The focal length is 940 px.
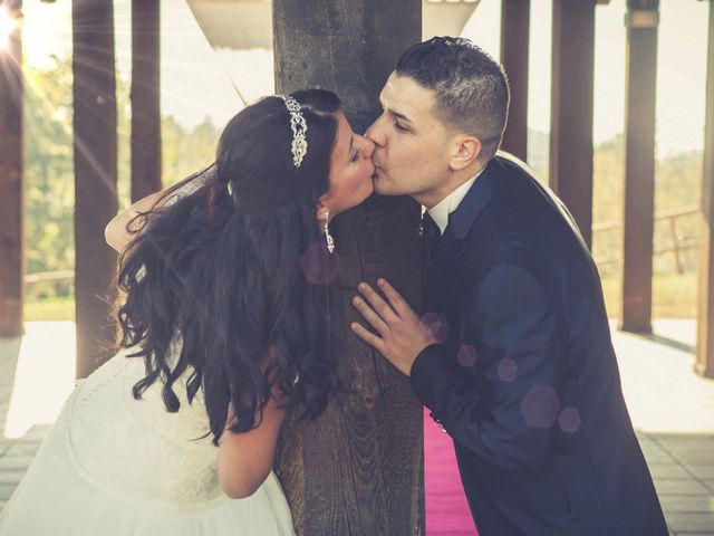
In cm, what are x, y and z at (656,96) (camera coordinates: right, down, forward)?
(261, -149, 821)

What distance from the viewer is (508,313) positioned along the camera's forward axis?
1.91m

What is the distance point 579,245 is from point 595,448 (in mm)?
453

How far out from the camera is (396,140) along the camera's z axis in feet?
7.11

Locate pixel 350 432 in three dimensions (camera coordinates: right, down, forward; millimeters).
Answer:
(-15, 392, 2248)

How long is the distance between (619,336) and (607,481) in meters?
6.46

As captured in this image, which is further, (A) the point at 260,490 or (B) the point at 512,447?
(A) the point at 260,490

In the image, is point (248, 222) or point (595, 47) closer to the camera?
point (248, 222)

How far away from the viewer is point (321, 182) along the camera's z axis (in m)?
2.04

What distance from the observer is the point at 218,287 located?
200 cm

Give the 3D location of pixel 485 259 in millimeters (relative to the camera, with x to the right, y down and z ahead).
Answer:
(274, -18, 2006)

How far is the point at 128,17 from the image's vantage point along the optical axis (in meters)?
7.42

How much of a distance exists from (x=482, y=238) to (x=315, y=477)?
28.3 inches

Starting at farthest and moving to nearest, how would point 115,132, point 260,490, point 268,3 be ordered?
point 268,3 → point 115,132 → point 260,490

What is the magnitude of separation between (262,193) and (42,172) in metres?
19.2

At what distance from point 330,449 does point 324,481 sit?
0.08 meters

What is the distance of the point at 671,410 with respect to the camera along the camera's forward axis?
571cm

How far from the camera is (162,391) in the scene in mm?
2158

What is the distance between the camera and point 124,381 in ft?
7.68

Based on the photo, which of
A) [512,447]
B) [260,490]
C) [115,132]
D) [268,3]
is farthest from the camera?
[268,3]

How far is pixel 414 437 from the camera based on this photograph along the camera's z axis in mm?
2293

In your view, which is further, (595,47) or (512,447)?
(595,47)

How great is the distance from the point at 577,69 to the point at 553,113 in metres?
0.32
